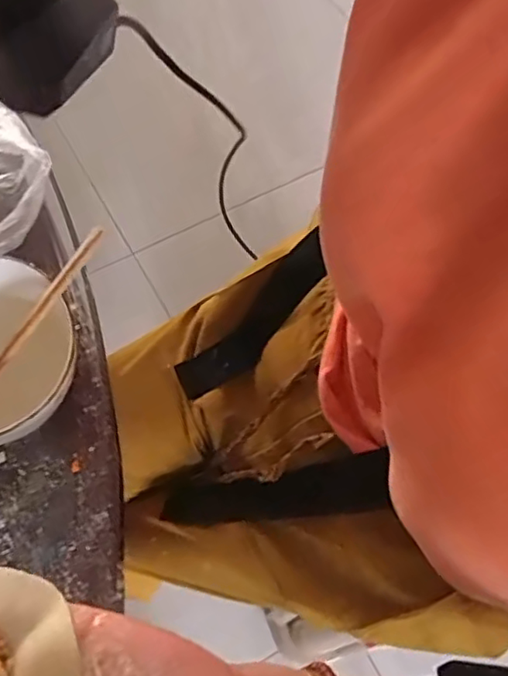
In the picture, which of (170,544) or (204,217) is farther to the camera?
(204,217)

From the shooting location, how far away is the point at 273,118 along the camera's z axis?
1339mm

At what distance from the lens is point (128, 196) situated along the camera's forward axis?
1.241m

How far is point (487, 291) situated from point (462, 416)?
0.044 metres

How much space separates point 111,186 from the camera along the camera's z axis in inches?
47.70

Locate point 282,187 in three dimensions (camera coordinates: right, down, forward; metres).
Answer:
(0.058, -0.325, 1.361)

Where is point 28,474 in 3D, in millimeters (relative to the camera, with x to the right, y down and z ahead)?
(-131, 79, 346)

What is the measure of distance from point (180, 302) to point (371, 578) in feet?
3.304

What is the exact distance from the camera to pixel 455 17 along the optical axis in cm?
20.2

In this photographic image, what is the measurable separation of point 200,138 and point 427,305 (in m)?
1.112

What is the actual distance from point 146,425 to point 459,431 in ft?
1.136

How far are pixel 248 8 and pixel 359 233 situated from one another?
1.150 meters

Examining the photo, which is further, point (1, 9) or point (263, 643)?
point (263, 643)

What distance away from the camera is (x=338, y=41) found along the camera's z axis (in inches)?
52.74

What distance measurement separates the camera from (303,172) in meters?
1.374

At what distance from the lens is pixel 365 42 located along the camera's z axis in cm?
23.1

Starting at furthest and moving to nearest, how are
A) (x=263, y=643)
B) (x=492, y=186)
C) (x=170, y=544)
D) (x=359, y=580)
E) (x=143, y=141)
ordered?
(x=143, y=141)
(x=263, y=643)
(x=170, y=544)
(x=359, y=580)
(x=492, y=186)

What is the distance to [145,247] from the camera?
4.242 feet

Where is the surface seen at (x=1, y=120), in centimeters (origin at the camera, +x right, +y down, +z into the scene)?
(-17.1, -14.7, 40.7)

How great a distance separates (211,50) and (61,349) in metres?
1.043

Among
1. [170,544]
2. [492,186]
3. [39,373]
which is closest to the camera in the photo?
[492,186]

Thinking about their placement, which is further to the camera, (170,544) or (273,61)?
(273,61)

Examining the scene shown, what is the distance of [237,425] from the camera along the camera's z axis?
47.1cm
